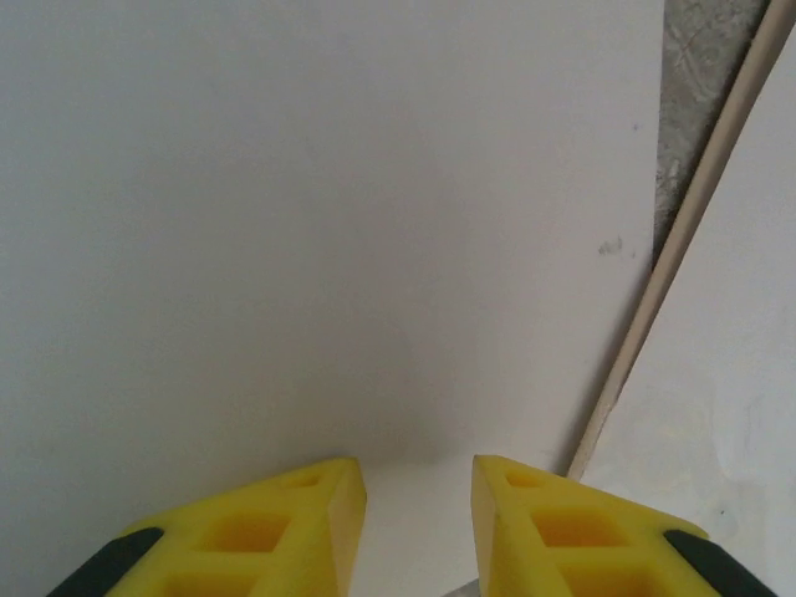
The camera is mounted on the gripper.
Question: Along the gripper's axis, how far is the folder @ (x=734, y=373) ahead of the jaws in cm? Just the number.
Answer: 4.3

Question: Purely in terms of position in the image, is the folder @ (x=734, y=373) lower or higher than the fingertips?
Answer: higher

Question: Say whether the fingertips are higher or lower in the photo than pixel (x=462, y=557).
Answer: higher

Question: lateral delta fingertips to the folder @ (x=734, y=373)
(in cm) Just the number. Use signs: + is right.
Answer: 8.9

